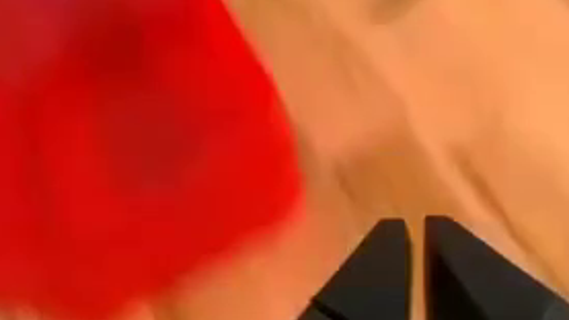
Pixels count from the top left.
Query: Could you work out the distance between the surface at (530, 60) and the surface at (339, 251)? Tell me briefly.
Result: About 12 cm apart.
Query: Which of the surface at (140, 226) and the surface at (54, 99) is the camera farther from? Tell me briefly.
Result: The surface at (54, 99) is the farther one.
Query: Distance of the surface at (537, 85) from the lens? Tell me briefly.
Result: That's 27 cm.
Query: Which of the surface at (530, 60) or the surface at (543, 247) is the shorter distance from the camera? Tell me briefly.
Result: That's the surface at (543, 247).
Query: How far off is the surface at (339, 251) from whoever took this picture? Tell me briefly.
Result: Looks like 26 cm.
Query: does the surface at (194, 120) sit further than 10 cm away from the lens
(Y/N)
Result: Y
